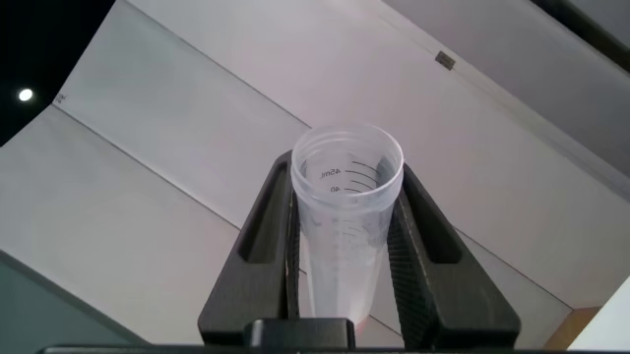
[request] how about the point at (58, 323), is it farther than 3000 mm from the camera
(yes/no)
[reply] no
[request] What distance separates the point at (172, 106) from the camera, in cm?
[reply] about 106.7 cm
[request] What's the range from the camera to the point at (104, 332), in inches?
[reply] about 46.6 in
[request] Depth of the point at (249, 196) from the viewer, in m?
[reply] about 1.076 m
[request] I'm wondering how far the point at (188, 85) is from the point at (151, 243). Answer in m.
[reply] about 0.547 m
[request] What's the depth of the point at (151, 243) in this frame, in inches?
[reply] about 41.9 in
